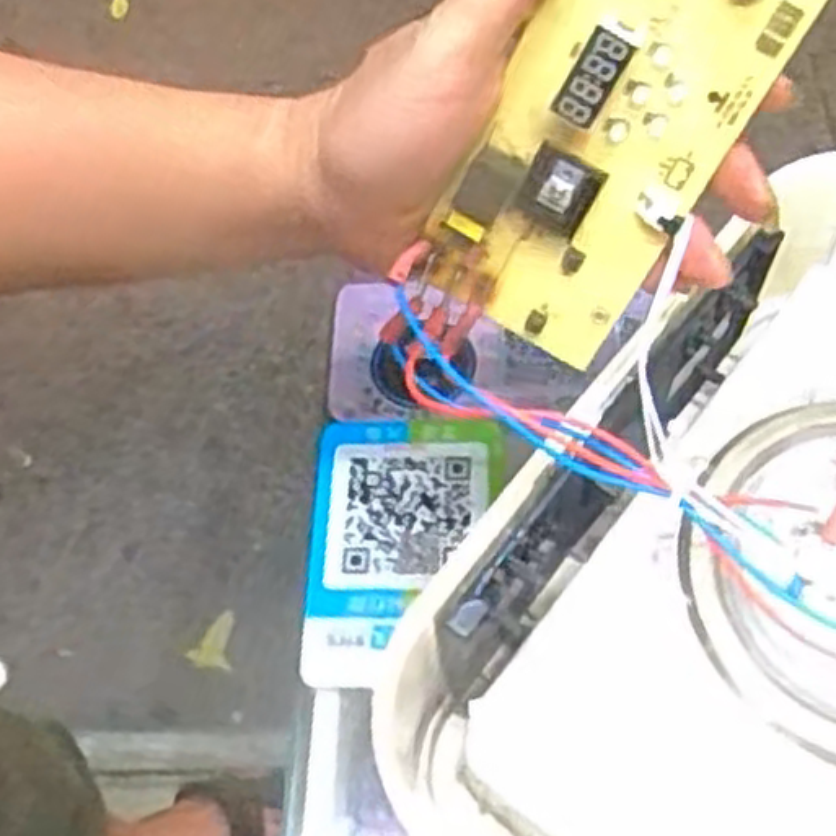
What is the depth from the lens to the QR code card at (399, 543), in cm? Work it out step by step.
Opposite edges: (396, 419), (370, 688)
Real size parallel to the image plane ≈ 12.2 cm
Size in pixels = √((396 − 370)² + (688 − 419)²) = 270 px
Focal length ≈ 1100 px
Depth = focal length × real size / size in pixels = 1100 × 12.2 / 270 = 49.7 cm
